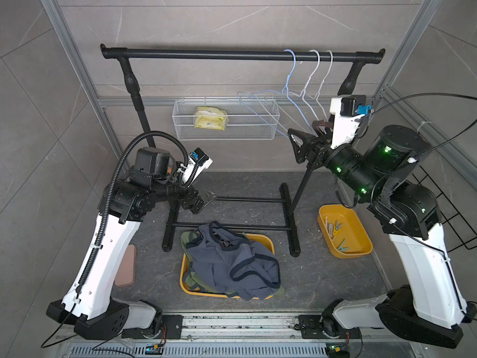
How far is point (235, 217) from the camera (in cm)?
104.7
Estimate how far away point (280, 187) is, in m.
1.155
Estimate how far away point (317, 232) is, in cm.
99.5
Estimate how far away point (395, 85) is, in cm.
86.3
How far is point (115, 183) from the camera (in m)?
0.413
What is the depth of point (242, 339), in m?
0.738
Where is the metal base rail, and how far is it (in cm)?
(245, 335), 74.3 cm
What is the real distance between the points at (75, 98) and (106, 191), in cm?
66.1
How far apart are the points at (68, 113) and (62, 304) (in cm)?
69.6
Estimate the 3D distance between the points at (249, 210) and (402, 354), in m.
0.725
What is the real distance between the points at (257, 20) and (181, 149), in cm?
57.2
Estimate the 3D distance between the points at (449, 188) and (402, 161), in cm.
54.7
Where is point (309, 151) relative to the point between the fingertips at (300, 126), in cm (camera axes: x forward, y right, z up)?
-6.3, -0.4, -6.8
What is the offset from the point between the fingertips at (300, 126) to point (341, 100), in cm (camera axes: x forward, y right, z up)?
-11.9, 2.8, 1.0
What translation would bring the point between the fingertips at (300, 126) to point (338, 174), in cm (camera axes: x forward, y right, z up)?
-7.8, 4.6, -11.4
